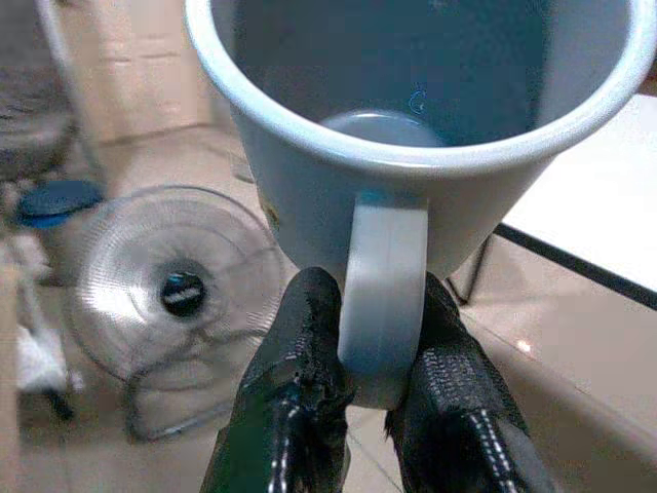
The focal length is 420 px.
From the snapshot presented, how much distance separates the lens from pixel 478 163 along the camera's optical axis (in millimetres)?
62

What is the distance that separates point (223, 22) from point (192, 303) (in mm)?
795

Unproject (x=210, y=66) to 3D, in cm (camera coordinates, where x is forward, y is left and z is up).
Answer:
(7.1, 2.0, 3.0)

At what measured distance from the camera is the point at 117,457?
85.0 cm

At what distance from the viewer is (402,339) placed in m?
0.06

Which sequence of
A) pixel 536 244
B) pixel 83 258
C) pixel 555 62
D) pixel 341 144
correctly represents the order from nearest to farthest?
pixel 341 144 → pixel 555 62 → pixel 536 244 → pixel 83 258

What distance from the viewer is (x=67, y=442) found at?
2.880ft

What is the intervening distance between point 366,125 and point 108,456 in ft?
3.19

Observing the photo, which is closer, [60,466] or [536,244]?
[536,244]

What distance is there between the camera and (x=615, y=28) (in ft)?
0.25

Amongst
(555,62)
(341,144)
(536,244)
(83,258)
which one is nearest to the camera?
(341,144)

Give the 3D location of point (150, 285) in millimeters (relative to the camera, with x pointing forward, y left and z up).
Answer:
(812, 349, -82)

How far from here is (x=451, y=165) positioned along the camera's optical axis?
0.201ft

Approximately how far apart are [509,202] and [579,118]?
0.068ft

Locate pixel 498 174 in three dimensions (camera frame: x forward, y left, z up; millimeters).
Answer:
(64, -26, 11)

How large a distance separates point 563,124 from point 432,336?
0.04 metres

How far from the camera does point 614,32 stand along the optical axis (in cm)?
7.7

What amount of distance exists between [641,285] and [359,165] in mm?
368

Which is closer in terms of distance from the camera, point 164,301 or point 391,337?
point 391,337

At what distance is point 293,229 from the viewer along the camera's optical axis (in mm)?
99

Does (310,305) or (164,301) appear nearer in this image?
(310,305)

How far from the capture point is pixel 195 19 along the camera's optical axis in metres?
0.08

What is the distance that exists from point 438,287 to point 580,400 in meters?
1.06
